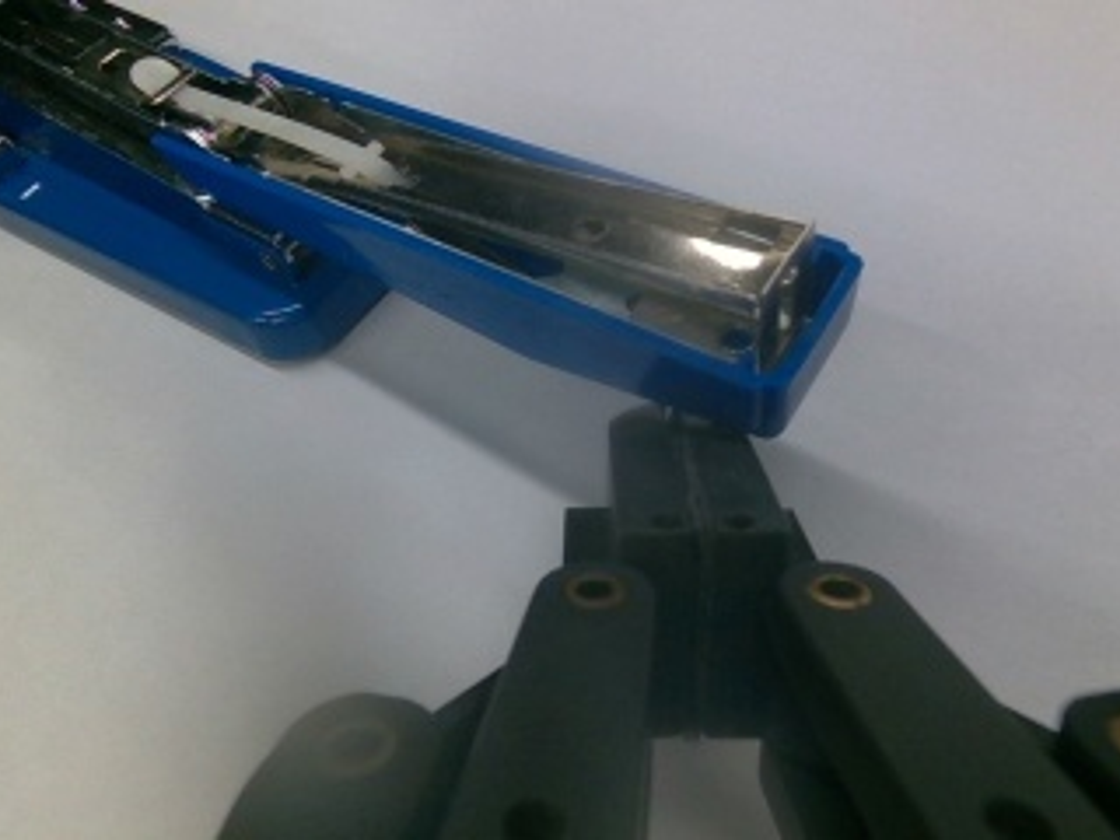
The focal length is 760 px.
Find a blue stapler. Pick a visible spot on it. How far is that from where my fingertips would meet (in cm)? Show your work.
Where the fingertips would meet: at (661, 463), depth ≈ 11.2 cm
Blue stapler: at (264, 197), depth ≈ 12.0 cm
Ahead = object depth - fingertip depth = 12.0 - 11.2 = 0.8 cm
Right of the fingertips ≈ -6.2 cm
Down from the fingertips ≈ -4.1 cm
Distance = sqrt(ahead^2 + right^2 + down^2) = sqrt(0.8^2 + (-6.2)^2 + (-4.1)^2) = 7.5 cm
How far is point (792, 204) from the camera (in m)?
0.15
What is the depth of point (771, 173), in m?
0.16
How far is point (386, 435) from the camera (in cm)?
13.0
